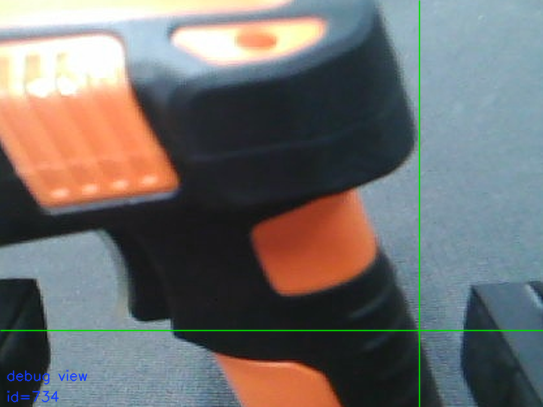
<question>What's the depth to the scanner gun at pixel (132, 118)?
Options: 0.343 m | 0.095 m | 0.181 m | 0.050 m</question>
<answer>0.095 m</answer>
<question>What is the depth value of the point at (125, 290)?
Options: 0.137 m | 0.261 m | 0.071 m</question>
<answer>0.137 m</answer>
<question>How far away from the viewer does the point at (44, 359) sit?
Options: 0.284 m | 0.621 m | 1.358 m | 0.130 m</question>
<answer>0.130 m</answer>
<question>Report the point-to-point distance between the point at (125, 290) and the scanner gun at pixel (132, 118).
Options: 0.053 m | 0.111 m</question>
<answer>0.053 m</answer>
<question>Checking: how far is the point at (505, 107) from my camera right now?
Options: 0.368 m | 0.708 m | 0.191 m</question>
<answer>0.368 m</answer>
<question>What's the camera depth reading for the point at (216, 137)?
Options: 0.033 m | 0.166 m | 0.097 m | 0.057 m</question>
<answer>0.097 m</answer>
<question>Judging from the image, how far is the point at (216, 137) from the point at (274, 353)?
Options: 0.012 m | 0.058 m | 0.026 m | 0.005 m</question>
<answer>0.058 m</answer>
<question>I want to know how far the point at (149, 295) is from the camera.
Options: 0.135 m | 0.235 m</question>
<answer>0.135 m</answer>
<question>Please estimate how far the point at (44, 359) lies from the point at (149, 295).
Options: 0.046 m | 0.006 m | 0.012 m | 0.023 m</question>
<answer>0.023 m</answer>
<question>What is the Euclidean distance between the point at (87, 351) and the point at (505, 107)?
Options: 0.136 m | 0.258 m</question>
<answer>0.258 m</answer>
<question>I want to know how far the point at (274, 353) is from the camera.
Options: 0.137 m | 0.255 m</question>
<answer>0.137 m</answer>
